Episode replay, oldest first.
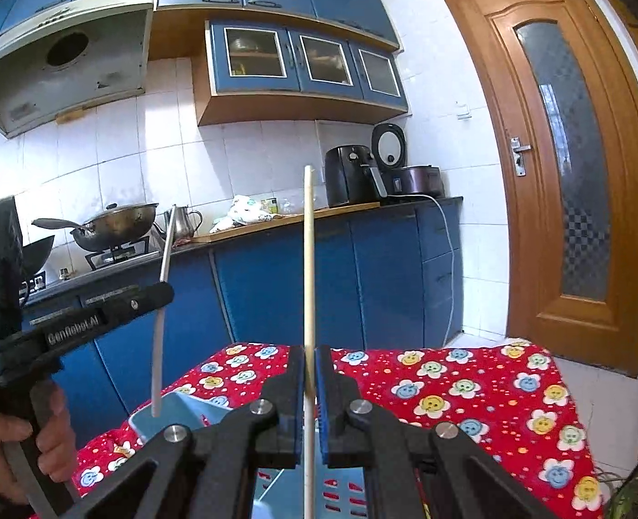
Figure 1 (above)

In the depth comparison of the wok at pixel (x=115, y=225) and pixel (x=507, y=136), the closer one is the wok at pixel (x=115, y=225).
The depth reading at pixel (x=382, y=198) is 1143 mm.
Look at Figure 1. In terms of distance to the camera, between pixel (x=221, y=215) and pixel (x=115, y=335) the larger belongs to pixel (x=221, y=215).
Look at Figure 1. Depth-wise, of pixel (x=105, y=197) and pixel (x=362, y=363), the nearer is pixel (x=362, y=363).
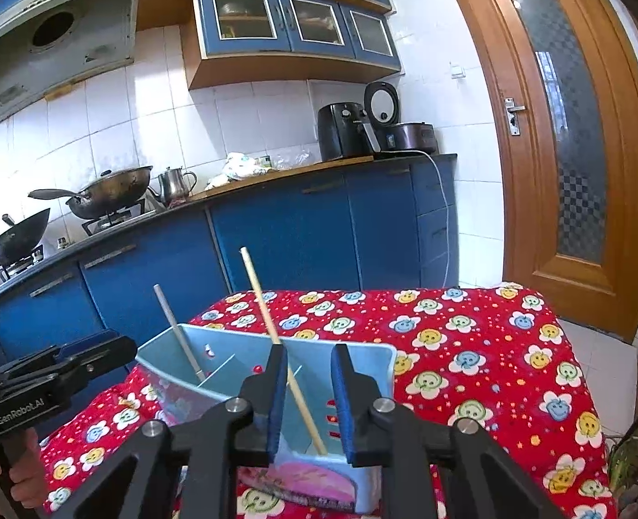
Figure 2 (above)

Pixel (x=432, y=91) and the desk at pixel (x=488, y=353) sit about 1473 mm from each other.
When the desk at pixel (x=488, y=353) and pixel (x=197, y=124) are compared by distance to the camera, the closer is the desk at pixel (x=488, y=353).
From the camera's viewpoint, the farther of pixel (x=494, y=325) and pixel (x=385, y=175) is pixel (x=385, y=175).
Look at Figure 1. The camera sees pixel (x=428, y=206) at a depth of 1180 mm.
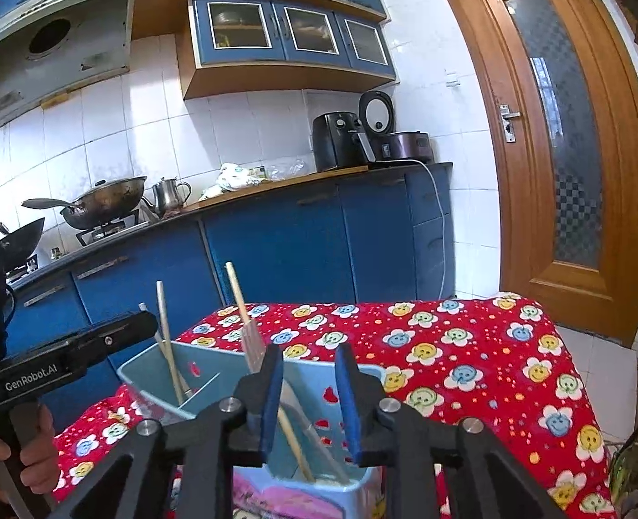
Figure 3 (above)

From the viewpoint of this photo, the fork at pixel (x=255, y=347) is 166 mm away.
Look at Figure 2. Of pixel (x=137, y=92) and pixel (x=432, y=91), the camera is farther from pixel (x=432, y=91).
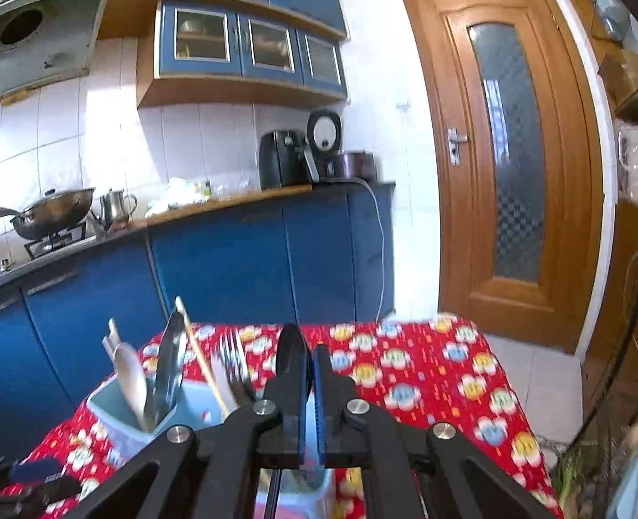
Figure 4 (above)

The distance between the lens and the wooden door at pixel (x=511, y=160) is 998 mm.
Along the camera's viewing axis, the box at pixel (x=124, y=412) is 175 mm out.
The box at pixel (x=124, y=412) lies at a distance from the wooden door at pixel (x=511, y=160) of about 1462 mm.
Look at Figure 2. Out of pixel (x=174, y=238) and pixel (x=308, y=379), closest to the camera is pixel (x=308, y=379).
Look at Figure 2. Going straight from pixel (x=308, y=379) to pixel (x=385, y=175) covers 989 mm.
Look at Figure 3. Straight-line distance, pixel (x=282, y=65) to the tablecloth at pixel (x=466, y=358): 1190 mm.
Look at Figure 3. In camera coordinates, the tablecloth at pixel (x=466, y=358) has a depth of 260 mm.
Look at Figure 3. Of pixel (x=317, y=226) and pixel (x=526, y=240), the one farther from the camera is pixel (x=526, y=240).
